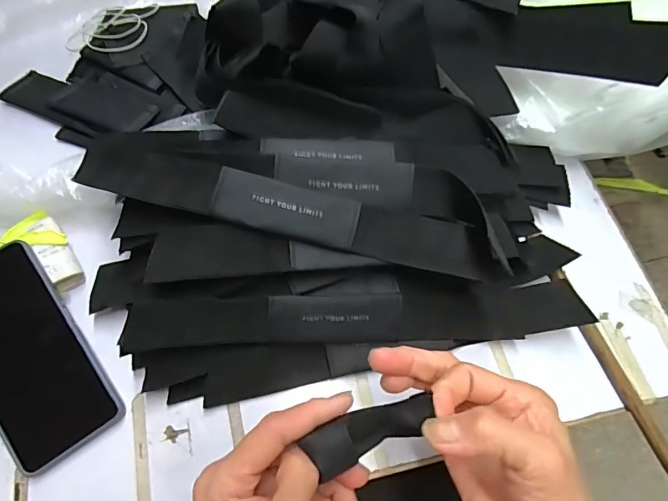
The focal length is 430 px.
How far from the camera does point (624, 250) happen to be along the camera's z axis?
16.51 inches

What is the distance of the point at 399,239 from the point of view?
0.331m

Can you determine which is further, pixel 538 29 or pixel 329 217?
pixel 538 29

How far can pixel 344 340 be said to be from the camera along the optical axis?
339 millimetres

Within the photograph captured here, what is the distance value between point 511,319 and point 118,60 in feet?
1.507

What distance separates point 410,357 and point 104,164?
266 mm

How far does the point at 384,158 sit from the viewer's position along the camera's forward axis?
0.335m

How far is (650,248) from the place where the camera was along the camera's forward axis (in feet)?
4.116

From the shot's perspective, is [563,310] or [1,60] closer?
[563,310]

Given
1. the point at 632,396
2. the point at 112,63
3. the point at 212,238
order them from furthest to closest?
the point at 112,63, the point at 632,396, the point at 212,238

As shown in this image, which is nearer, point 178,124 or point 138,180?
point 138,180

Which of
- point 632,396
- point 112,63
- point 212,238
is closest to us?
point 212,238

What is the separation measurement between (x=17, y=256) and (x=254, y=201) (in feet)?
0.650

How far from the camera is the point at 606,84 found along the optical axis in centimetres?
38.1

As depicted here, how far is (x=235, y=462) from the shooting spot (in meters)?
0.211

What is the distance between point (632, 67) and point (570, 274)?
0.175 meters

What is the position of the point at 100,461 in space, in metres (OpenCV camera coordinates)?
(-0.177, 0.159, 0.315)

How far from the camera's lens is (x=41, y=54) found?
1.530 ft

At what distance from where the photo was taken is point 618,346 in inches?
15.18

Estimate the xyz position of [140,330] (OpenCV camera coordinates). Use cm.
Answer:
(-13.7, 5.6, 29.5)

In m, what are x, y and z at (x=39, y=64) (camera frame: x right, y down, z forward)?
(-0.341, -0.215, 0.469)

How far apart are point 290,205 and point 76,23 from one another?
1.265 feet

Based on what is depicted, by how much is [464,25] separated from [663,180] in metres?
1.327
